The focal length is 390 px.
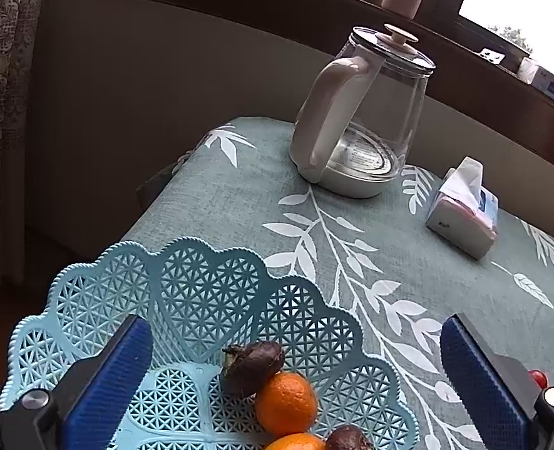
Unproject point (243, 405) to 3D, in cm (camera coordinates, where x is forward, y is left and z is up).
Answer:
(22.1, 2.2, -11.2)

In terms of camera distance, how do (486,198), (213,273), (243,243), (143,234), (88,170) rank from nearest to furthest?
(213,273) < (143,234) < (243,243) < (486,198) < (88,170)

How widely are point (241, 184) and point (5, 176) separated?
2.358 feet

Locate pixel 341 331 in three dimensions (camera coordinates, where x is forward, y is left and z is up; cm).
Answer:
(24.5, -4.2, -7.0)

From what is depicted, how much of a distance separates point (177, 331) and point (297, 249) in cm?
15.1

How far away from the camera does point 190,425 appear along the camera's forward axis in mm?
195

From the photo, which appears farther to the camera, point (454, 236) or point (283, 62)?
point (283, 62)

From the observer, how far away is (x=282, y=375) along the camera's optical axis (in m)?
0.212

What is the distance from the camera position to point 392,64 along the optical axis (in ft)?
1.247

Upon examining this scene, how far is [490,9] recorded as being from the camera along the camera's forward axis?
64.7 cm

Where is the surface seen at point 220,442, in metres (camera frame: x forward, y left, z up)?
(0.194, 0.033, -0.124)

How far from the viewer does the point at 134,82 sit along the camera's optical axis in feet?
2.366

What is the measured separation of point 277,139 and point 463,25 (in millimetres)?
515

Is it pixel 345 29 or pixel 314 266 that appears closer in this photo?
pixel 314 266

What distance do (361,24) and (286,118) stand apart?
0.739 ft

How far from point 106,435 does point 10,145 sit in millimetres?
896

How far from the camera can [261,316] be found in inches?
9.98

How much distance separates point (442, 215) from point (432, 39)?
0.342m

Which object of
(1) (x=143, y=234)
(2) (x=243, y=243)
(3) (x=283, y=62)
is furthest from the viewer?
(3) (x=283, y=62)

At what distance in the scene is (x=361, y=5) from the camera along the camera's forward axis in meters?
0.576

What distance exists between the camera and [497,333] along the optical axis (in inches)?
13.67

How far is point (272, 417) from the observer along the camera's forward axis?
197 mm

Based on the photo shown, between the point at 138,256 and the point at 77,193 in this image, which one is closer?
the point at 138,256
